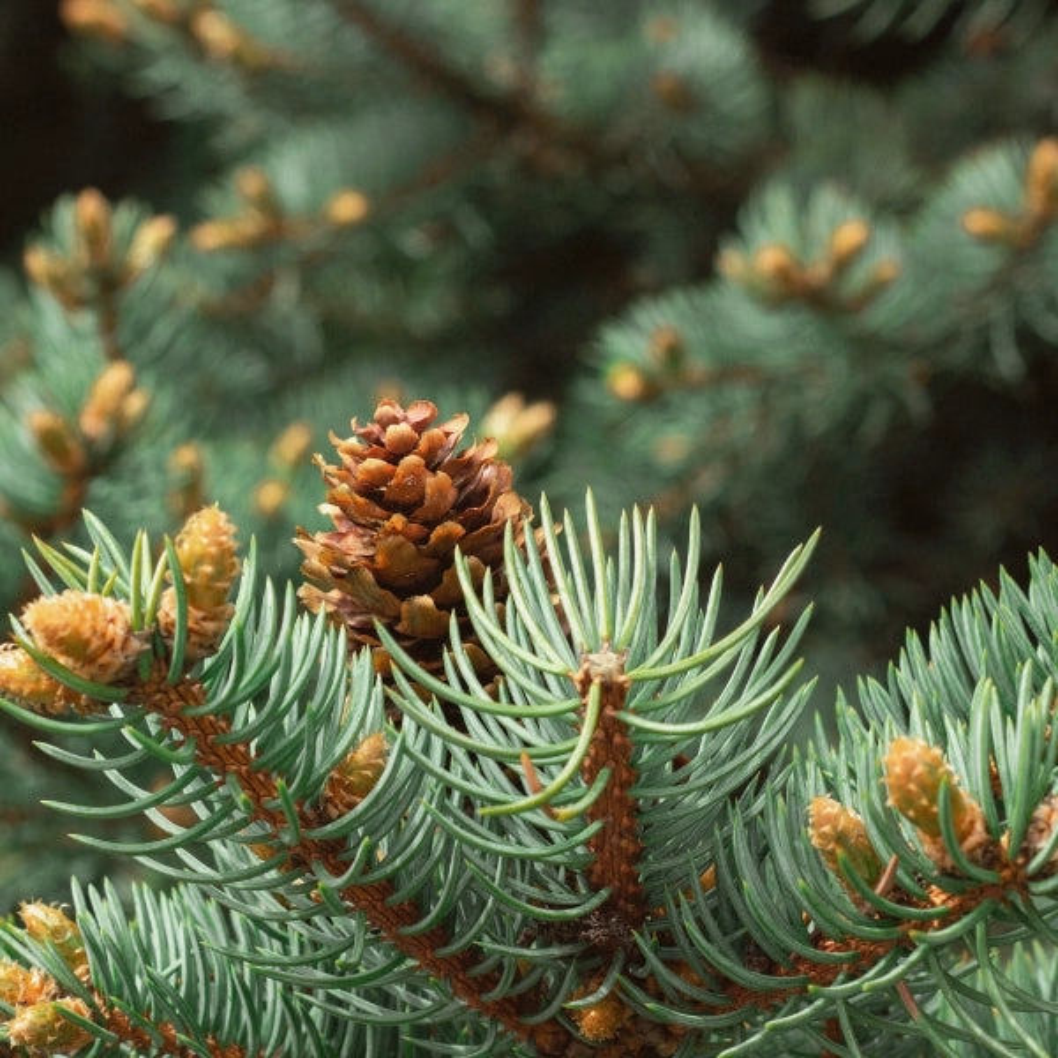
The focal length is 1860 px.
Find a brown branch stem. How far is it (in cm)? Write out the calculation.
Location: (328, 856)
Edge pixels: (145, 683), (540, 1039)
Size in pixels = √((540 - 145)² + (1039 - 683)²) = 532 px
Actual size ≈ 9.5 cm
Depth = focal length · actual size / size in pixels = 1860 · 9.5 / 532 = 33.2 cm
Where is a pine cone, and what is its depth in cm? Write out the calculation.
Location: (408, 531)
Edge pixels: (376, 669), (436, 408)
Size in pixels = √((436 - 376)² + (669 - 408)²) = 268 px
Actual size ≈ 5.3 cm
Depth = focal length · actual size / size in pixels = 1860 · 5.3 / 268 = 36.8 cm
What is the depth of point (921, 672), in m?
0.356
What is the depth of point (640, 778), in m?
0.332
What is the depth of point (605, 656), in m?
0.316
